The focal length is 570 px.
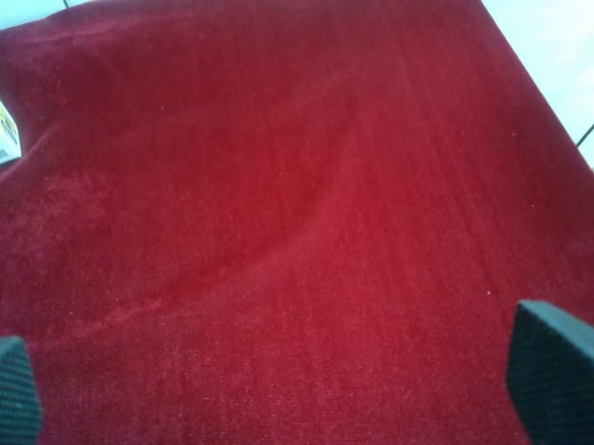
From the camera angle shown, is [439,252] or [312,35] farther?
[312,35]

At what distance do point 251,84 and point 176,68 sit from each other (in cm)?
8.2

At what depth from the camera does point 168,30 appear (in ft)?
1.975

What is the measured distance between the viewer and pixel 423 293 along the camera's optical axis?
41.1cm

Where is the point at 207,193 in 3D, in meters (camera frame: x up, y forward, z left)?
(0.034, 0.476, 0.079)

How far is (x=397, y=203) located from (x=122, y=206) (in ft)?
0.740

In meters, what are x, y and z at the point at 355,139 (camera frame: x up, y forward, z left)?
(0.083, 0.499, -0.046)

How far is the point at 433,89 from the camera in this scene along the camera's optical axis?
1.728 feet

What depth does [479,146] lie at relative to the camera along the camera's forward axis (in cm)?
48.5

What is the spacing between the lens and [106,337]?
0.406 meters

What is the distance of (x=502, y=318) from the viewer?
0.396 m

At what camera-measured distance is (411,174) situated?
0.473 meters

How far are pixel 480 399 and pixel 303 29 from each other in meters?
0.404

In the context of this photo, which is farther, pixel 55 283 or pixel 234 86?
pixel 234 86

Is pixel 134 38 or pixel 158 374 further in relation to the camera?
pixel 134 38

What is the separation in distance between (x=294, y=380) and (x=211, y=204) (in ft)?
0.545

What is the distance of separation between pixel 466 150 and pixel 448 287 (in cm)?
13.4

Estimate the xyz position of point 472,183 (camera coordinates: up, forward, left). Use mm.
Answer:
(42, 463, -138)

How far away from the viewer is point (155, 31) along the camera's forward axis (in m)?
0.602

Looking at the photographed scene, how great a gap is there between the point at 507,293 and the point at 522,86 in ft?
0.712

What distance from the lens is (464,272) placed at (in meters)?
0.418
